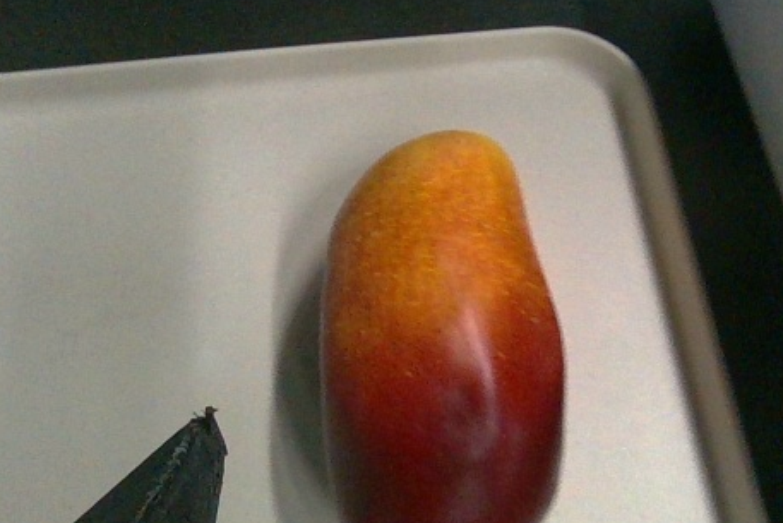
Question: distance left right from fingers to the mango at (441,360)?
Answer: 0.8 cm left

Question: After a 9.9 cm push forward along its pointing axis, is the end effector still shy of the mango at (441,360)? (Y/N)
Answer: N

